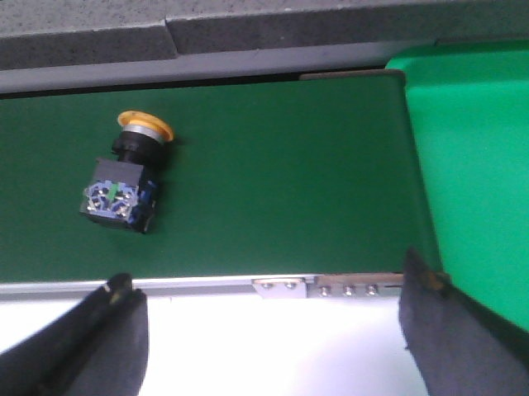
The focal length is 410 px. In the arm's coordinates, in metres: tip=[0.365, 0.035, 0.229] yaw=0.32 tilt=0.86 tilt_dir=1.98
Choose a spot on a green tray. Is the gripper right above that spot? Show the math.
Green tray: pixel (293, 177)
Going straight down, the gripper lands at: (302, 367)
Gap right in the image ≈ 0.003 m
Gap up in the image ≈ 0.112 m
Image right, in the arm's axes = (cos(yaw), sin(yaw)) = (cos(0.32), sin(0.32)) = (0.949, 0.315)
Image up, in the arm's axes = (-sin(yaw), cos(yaw)) = (-0.315, 0.949)
Move = gap right · image right + gap up · image up = 0.003 · (0.949, 0.315) + 0.112 · (-0.315, 0.949) = (-0.032, 0.107) m
New position = tip + move = (0.365, 0.035) + (-0.032, 0.107) = (0.333, 0.142) m
Length of the move = √((-0.032)² + 0.107²) = 0.112 m
Lined up (within 0.02 m)? 0.112 ≥ 0.02, so no
